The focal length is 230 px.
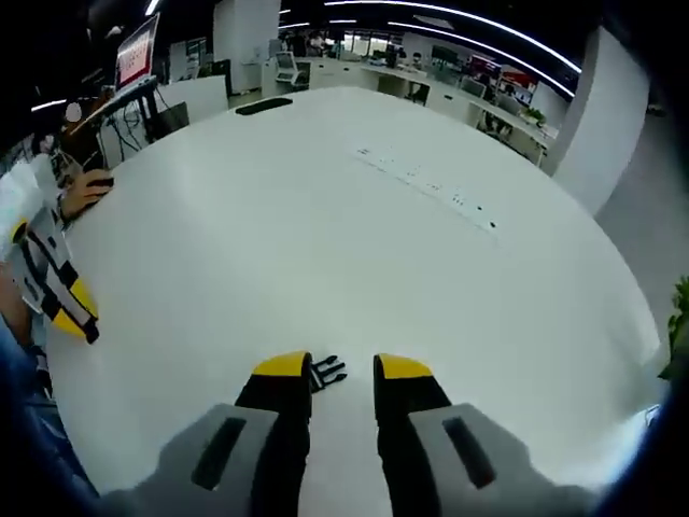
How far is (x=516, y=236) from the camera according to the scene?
0.28 metres

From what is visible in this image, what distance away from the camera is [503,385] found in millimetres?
140

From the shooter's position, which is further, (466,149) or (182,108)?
(182,108)

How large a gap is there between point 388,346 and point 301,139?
37.8cm

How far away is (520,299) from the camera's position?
0.20 m

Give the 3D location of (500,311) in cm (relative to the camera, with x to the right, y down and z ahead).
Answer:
(16.2, 5.8, 18.9)

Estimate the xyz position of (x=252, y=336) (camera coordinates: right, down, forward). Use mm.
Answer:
(-69, 61, 154)

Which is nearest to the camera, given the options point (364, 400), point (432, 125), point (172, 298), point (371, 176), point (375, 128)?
point (364, 400)

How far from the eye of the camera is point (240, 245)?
208 mm

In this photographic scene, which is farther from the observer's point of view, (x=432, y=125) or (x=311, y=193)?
(x=432, y=125)

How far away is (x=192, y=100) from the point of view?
1.26m

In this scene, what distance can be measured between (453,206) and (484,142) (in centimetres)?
53.9

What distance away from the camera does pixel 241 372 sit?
0.445ft

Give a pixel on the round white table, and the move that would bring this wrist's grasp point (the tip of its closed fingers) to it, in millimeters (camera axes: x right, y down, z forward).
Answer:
[323, 215], offset (-33, -99, 119)

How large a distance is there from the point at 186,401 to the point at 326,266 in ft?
0.55

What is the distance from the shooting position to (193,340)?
0.466 ft

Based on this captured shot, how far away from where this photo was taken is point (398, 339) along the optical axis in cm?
16.6

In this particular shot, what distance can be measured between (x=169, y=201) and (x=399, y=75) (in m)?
2.54
